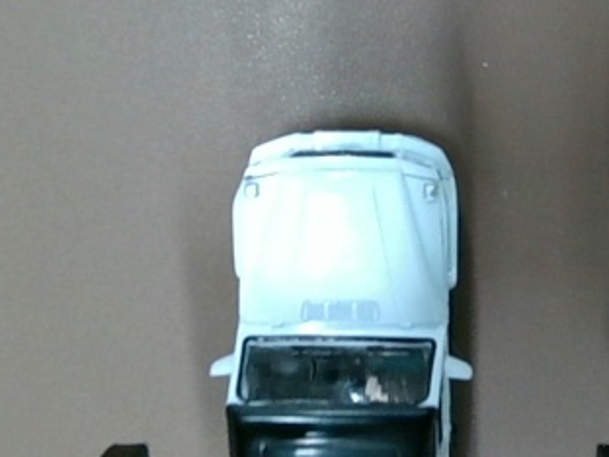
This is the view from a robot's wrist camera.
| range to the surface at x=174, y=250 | 20 cm |
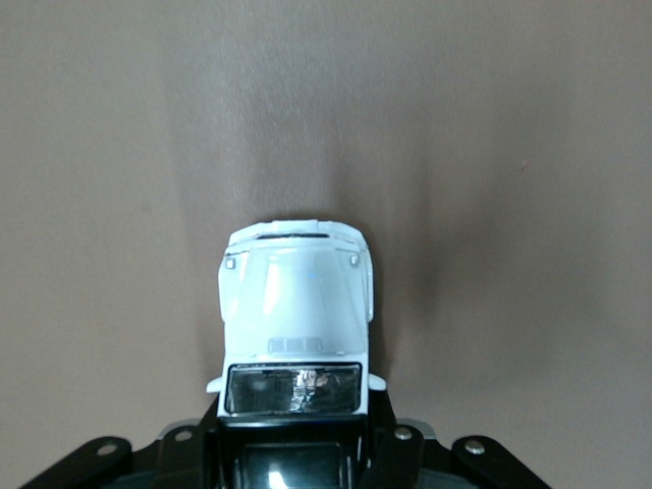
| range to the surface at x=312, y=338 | 12 cm |
